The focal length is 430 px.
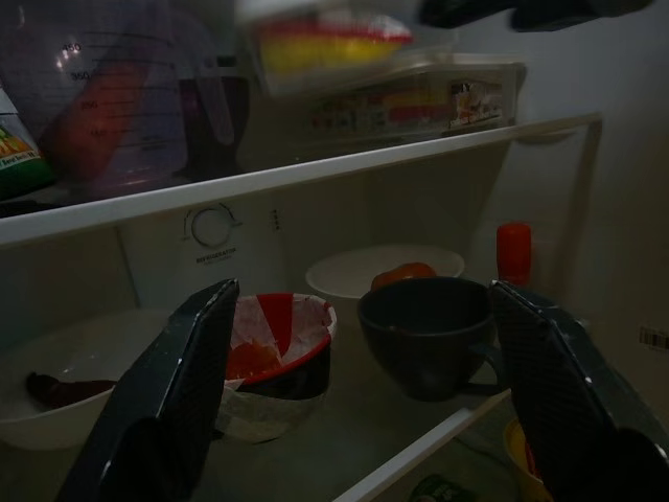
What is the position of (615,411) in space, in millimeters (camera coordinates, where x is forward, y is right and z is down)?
(64, 42, 25)

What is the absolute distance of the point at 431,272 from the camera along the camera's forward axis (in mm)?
417

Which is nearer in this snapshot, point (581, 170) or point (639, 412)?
point (639, 412)

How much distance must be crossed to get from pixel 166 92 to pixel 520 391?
0.733 ft

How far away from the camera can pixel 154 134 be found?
0.227 metres

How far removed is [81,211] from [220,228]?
0.341 meters

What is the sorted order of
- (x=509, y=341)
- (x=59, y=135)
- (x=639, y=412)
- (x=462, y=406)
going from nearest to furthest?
(x=639, y=412)
(x=509, y=341)
(x=59, y=135)
(x=462, y=406)

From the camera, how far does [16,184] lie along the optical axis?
0.159 m

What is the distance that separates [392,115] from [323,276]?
19.9 cm

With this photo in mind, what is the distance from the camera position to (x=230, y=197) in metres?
0.159

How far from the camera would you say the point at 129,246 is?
1.340 feet

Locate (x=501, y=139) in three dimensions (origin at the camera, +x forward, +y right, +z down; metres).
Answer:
(0.233, 0.089, -0.058)

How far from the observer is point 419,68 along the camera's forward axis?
29.3 centimetres

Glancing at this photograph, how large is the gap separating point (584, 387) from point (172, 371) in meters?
0.067

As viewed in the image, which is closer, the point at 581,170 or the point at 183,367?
the point at 183,367

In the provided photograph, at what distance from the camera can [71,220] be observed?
127 mm

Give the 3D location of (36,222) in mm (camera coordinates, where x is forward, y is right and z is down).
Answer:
(119, -85, -7)

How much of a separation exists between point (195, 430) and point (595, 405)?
0.066m

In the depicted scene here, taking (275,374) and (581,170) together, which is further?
(581,170)

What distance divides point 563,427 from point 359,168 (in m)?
0.139

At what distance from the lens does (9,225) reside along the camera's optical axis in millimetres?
113

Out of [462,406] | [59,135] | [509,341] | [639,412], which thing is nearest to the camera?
[639,412]

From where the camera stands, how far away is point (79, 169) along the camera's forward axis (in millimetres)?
204
